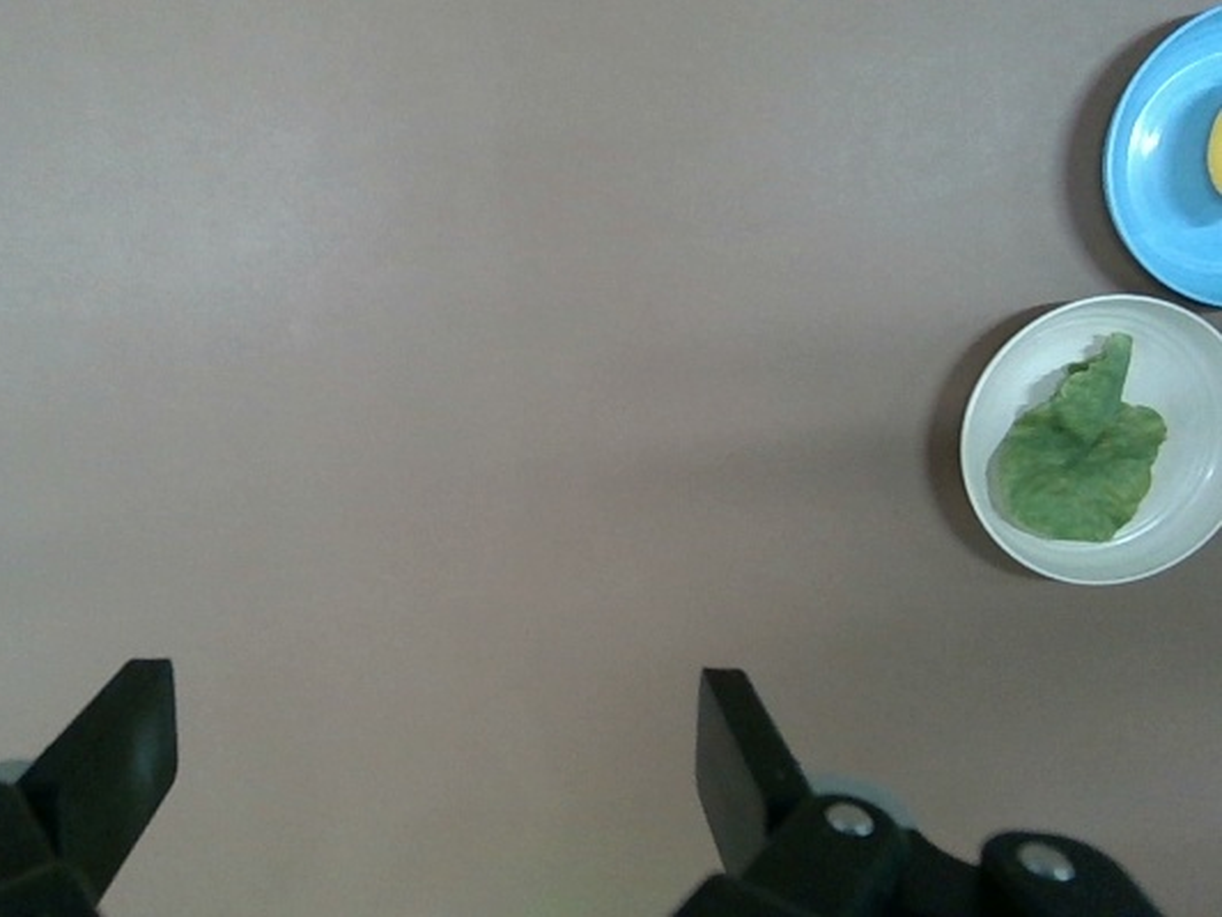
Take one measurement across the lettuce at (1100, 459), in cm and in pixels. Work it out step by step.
True size ≈ 9.7 cm
Opposite edges: (1044, 403), (1140, 499)
Apparent size = sqrt((1140 - 1044)^2 + (499 - 403)^2) = 136 px
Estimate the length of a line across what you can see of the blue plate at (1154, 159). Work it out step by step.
True size ≈ 15.4 cm
Opposite edges: (1162, 40), (1162, 283)
Apparent size = 283 - 40 = 243 px
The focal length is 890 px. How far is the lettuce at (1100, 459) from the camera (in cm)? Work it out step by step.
Distance = focal length * true size / apparent size = 890 * 9.7 / 136 = 63.5 cm
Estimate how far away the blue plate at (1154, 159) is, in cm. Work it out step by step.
Distance = focal length * true size / apparent size = 890 * 15.4 / 243 = 56.4 cm
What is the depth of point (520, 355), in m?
0.614
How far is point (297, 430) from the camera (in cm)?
62.2
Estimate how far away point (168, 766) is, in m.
0.152
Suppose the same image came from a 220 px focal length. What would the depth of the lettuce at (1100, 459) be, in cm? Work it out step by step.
Distance = focal length * true size / apparent size = 220 * 9.7 / 136 = 15.7 cm
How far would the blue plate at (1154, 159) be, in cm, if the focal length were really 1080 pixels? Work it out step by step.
Distance = focal length * true size / apparent size = 1080 * 15.4 / 243 = 68.4 cm
